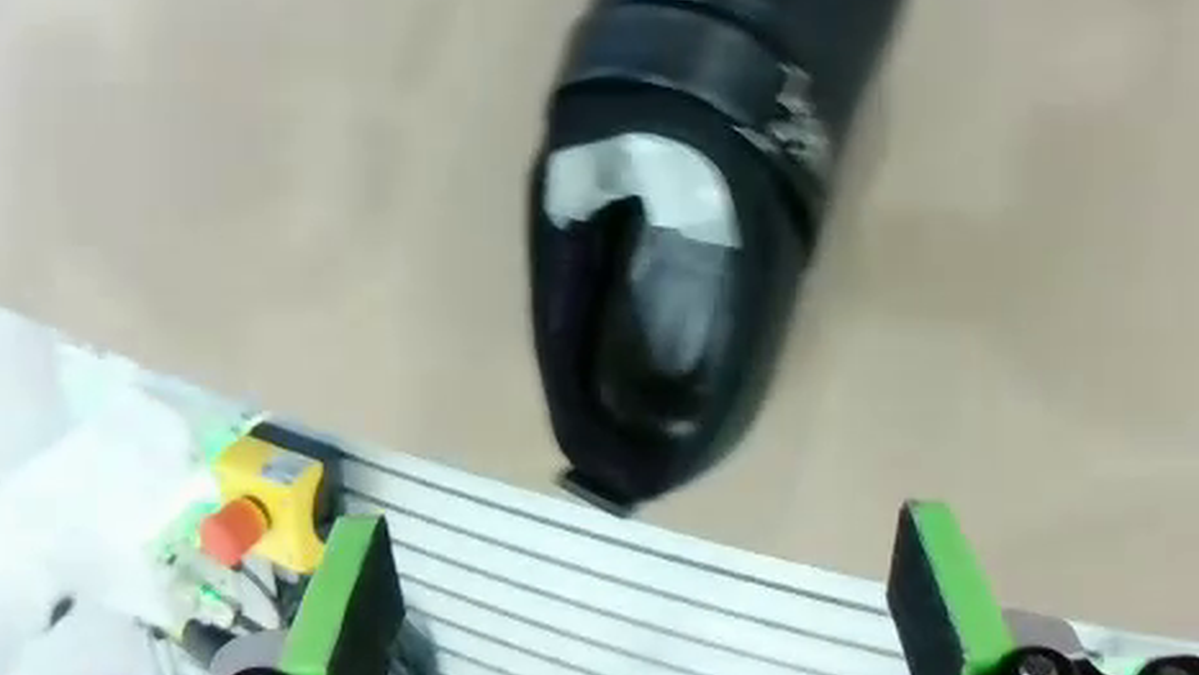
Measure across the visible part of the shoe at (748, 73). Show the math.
Real size ≈ 7.6 cm
Endpoints: (579, 28), (856, 103)
Size in pixels = √((856 − 579)² + (103 − 28)²) = 287 px
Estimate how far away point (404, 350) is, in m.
0.39
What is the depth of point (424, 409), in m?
0.39
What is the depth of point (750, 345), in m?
0.24
